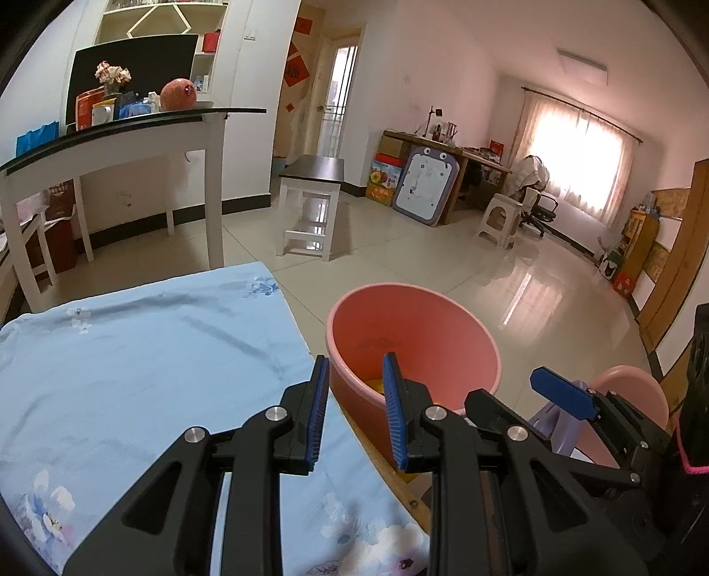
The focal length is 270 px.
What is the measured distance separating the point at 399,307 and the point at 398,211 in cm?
224.6

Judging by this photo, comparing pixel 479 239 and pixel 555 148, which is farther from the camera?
pixel 555 148

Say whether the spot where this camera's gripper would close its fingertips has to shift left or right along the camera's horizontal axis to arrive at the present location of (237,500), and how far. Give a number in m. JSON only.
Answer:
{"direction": "left", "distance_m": 0.025}

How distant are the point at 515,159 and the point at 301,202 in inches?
161.16

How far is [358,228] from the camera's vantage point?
6.362 ft

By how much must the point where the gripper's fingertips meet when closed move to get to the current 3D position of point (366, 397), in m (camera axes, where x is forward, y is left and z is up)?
(0.106, -0.010, -0.061)

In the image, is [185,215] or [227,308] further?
[185,215]

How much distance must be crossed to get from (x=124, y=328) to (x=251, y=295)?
7.49 inches

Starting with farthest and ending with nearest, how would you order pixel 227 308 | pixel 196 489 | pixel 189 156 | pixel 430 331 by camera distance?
pixel 189 156 → pixel 430 331 → pixel 227 308 → pixel 196 489

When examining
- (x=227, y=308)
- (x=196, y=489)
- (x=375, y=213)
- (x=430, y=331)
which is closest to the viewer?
(x=196, y=489)

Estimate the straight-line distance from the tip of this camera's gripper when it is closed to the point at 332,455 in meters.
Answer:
0.122

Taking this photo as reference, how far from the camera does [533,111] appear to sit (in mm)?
3312

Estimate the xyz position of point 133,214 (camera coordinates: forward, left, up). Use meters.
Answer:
(1.242, 1.404, 0.492)

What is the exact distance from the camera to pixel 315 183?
120.3 cm

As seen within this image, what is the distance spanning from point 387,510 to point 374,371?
30.8 cm

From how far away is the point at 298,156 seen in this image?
306.9cm

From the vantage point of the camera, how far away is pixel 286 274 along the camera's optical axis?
4.248 feet

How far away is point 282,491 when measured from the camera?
0.538ft

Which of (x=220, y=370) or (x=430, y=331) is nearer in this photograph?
(x=220, y=370)

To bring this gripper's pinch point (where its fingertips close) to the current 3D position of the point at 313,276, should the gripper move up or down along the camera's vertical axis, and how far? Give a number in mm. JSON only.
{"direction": "up", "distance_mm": 111}

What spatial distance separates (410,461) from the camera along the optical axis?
0.207 feet

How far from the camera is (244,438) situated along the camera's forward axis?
0.064m

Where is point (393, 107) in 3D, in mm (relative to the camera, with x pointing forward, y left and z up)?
(2314, -394, 1902)

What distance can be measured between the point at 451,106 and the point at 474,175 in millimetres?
1090

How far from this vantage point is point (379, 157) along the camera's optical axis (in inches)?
97.50

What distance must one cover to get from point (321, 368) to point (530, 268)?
2.561 metres

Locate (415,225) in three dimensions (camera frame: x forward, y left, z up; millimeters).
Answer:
(2251, -514, 573)
